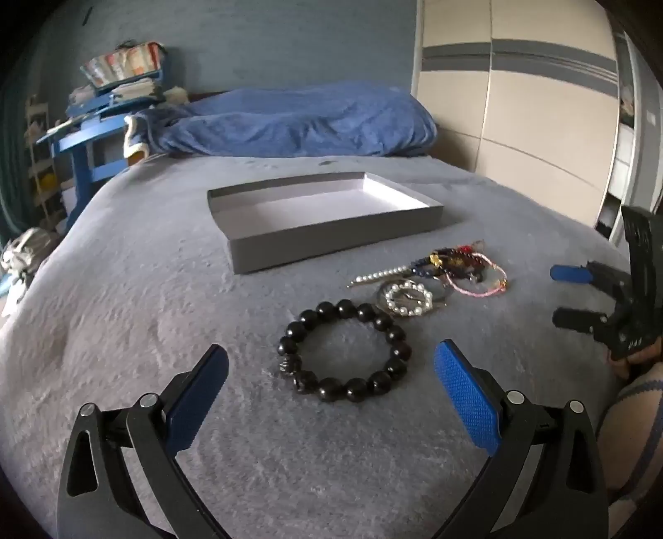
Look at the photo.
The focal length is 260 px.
The spot at x=166, y=209 sits 36.0 cm from the camera.
The scene depth at the spot at x=429, y=290 is 22.3 cm.
Along the optical axis, the spot at x=238, y=64 lies beyond the spot at x=397, y=399 by 106.6 cm.
Judging by eye, the spot at x=170, y=333 is 15.9 cm from the camera.
